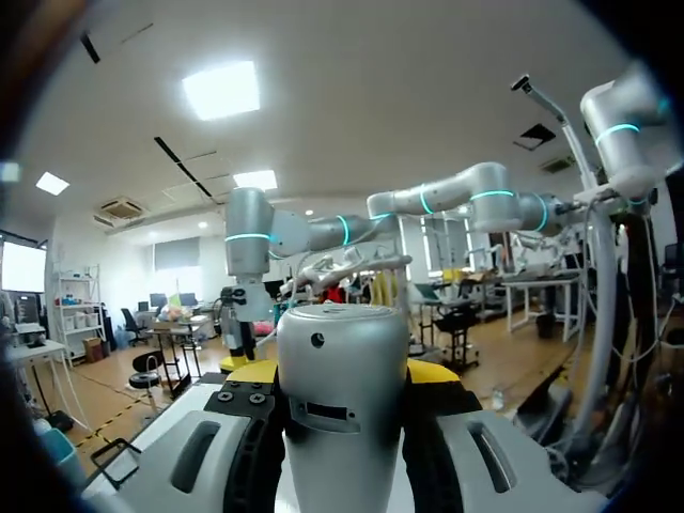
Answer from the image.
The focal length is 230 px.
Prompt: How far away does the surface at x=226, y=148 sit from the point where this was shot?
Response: 206 cm

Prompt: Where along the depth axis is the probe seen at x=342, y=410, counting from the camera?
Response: 7 cm

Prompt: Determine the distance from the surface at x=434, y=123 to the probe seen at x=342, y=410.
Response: 277 cm

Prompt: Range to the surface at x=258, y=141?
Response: 212 cm

